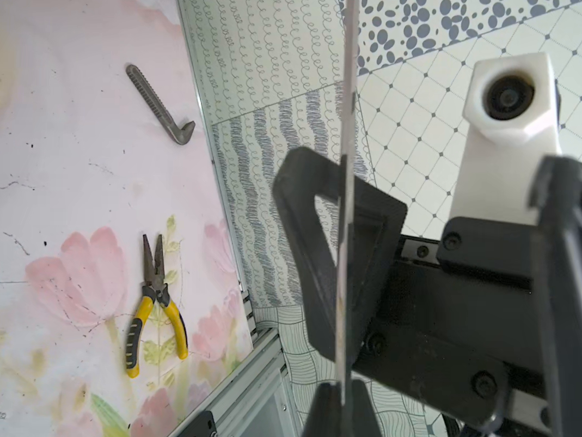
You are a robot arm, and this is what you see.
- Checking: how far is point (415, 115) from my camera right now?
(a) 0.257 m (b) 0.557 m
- b
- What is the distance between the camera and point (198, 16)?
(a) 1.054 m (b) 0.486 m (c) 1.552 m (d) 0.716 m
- d
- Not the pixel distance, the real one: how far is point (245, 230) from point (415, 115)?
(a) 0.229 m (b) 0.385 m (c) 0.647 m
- b
